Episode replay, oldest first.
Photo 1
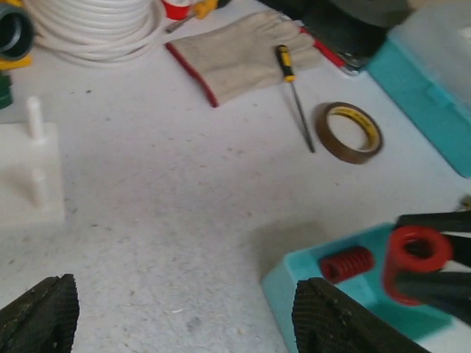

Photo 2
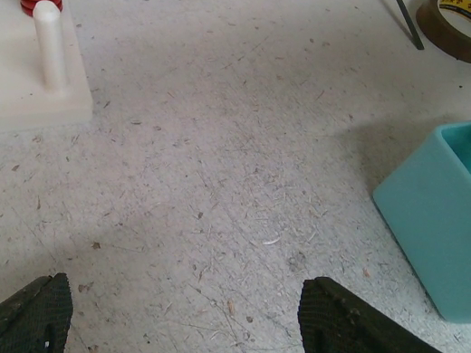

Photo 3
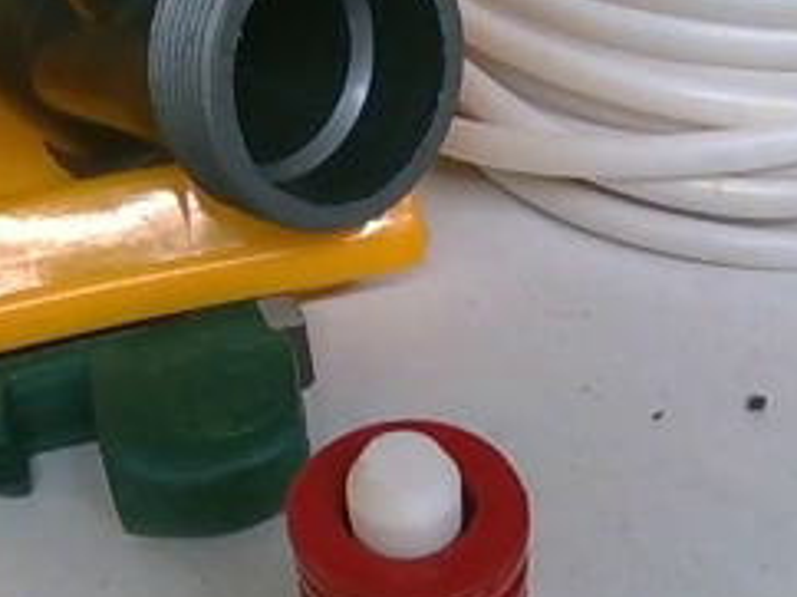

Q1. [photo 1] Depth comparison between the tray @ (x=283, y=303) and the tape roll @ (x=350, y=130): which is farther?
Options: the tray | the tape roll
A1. the tape roll

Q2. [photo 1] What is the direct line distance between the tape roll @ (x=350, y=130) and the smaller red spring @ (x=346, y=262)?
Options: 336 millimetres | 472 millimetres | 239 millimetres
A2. 239 millimetres

